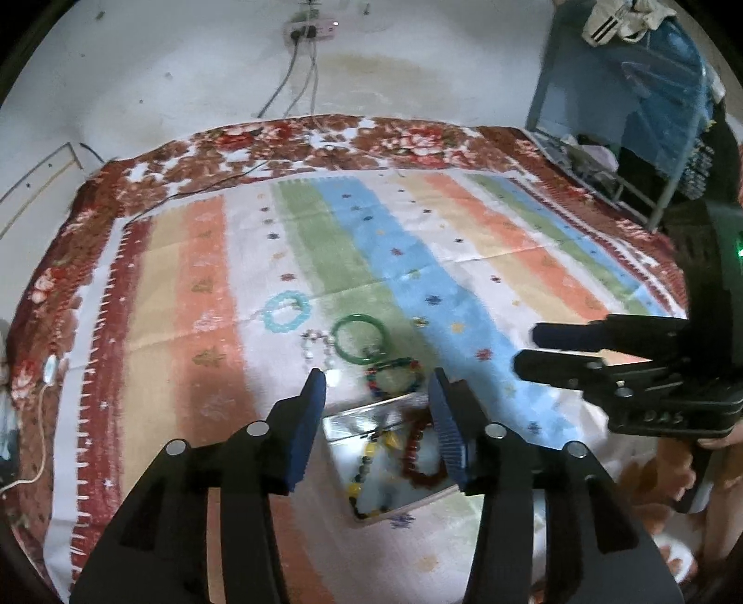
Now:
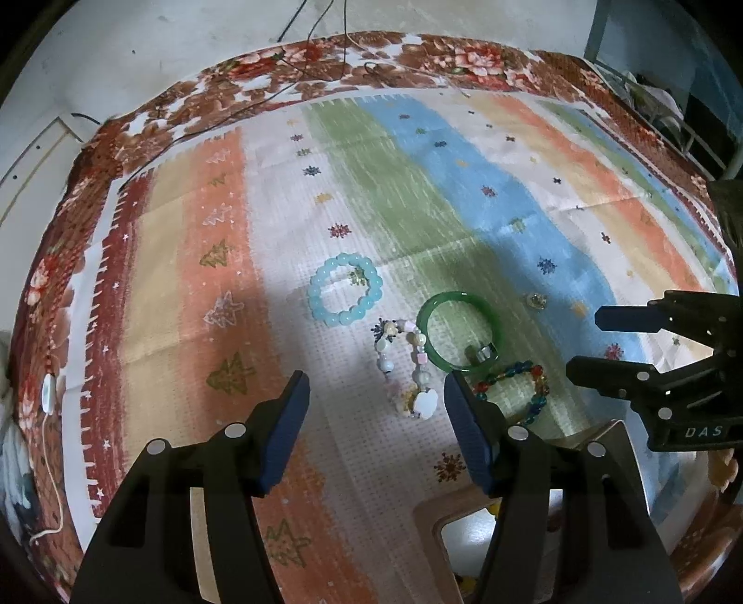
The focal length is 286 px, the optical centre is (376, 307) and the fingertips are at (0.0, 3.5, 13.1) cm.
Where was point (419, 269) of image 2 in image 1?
[336, 302]
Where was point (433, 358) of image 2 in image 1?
[339, 353]
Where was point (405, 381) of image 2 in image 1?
[320, 364]
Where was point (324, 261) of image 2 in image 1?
[276, 295]
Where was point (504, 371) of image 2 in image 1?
[388, 363]
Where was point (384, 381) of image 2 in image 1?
[306, 364]
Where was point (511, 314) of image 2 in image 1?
[399, 329]
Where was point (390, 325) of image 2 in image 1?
[313, 333]
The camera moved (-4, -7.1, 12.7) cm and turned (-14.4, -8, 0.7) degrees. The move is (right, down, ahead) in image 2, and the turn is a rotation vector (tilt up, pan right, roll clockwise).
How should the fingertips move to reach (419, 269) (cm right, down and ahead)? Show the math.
Same point in image 1: (336, 302)
Lens distortion: small
With the camera's turn undone = (336, 302) rotated by (14.4, 8, -0.7) degrees = (375, 229)
Disparity in x = 375 - 419 = -44 px
Pixels from centre = 375 - 376 = -1 px
Depth = (focal length · move right - pixels from centre · move ahead) / disparity = (286 · (-4) - (-1) · 12.7) / (-44) = (-1144 - (-12.7)) / (-44) = -1131.3 / (-44) = 25.7 cm
Right of the camera = (x - centre x) · depth / focal length = (419 - 376) · 25.7 / 286 = 3.9 cm
Down from the camera = (y - centre y) · depth / focal length = (269 - 307) · 25.7 / 286 = -3.4 cm
Offset = (right, down, depth) - fingertips = (3.9, -3.4, 25.7) - (0.0, 3.5, 13.1) = (3.9, -6.9, 12.6) cm
Would the fingertips close on that exact spot? no
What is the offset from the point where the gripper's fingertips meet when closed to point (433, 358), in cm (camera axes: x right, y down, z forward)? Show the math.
Same point in image 1: (339, 353)
Lens distortion: small
With the camera's turn undone = (339, 353) rotated by (14.4, 8, -0.7) degrees = (380, 281)
Disparity in y = 281 - 358 = -77 px
Pixels from centre = 281 - 307 = -26 px
Depth = (focal length · move down - pixels from centre · move ahead) / disparity = (286 · (-7.1) - (-26) · 12.7) / (-77) = (-2030.6 - (-330.2)) / (-77) = -1700.4 / (-77) = 22.1 cm
Right of the camera ≈ 4.5 cm
Down from the camera ≈ 4.1 cm
Offset = (right, down, depth) - fingertips = (4.5, 4.1, 22.1) - (0.0, 3.5, 13.1) = (4.5, 0.6, 9.0) cm
Would the fingertips close on that exact spot? no
